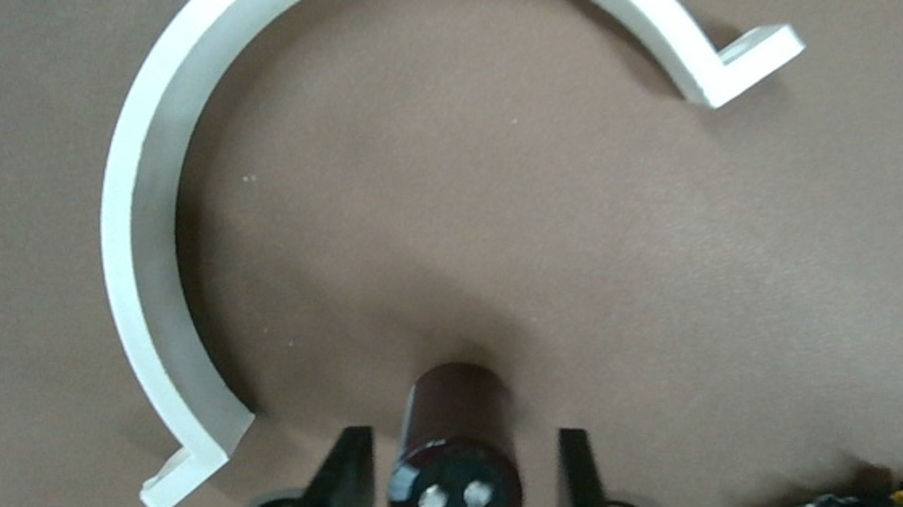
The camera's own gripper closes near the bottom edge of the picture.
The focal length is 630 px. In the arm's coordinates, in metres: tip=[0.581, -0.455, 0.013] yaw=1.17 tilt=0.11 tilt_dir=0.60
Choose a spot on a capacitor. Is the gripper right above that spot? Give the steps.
Capacitor: pixel (456, 480)
Spot straight below the gripper: (463, 485)
Offset right in the picture ≈ -0.001 m
Offset up in the picture ≈ 0.018 m
Picture right, in the arm's axes = (cos(yaw), sin(yaw)) = (cos(1.17), sin(1.17)) = (0.390, 0.921)
Picture up, in the arm's axes = (-sin(yaw), cos(yaw)) = (-0.921, 0.390)
Move = offset right × picture right + offset up × picture up = -0.001 × (0.390, 0.921) + 0.018 × (-0.921, 0.390) = (-0.017, 0.006) m
Goal = tip + move = (0.581, -0.455) + (-0.017, 0.006) = (0.564, -0.449) m
Distance to move = √((-0.017)² + 0.006²) = 0.018 m
Lined up (within 0.02 m)? 0.018 < 0.02, so yes
